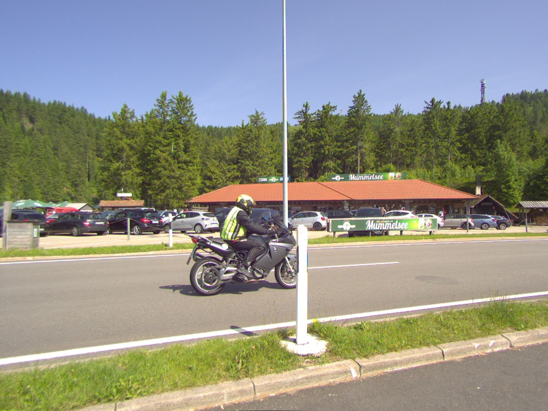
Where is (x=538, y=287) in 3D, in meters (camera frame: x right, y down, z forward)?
(4.83, 1.44, 6.21)

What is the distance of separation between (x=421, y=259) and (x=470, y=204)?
42.1m

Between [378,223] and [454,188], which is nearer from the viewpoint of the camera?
[378,223]

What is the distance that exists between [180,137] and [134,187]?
11.2 m

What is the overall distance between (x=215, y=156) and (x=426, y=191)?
4539cm

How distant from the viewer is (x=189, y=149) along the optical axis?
55.6 metres

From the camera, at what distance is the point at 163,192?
5084 cm

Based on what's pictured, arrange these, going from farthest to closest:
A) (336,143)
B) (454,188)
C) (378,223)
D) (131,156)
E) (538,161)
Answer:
(336,143), (131,156), (538,161), (454,188), (378,223)

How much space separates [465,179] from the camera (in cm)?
5256

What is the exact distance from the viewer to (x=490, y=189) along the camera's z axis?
47945 mm

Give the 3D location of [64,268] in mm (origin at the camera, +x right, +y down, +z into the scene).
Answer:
(-4684, 1343, 7454)

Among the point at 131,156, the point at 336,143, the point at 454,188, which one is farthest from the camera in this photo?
the point at 336,143

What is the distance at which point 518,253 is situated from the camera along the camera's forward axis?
10544mm

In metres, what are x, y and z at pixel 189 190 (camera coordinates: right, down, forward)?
(-13.26, -2.28, 52.89)

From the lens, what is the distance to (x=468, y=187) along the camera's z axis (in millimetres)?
50858

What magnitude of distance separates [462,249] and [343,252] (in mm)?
4458

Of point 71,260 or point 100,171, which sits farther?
point 100,171

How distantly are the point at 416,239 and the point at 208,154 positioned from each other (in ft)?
212

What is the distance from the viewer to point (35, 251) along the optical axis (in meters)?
9.37

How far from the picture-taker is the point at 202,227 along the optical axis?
18.4ft

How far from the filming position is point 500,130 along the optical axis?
3019 inches

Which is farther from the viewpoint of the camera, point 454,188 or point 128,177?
point 128,177

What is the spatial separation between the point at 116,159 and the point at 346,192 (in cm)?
3808
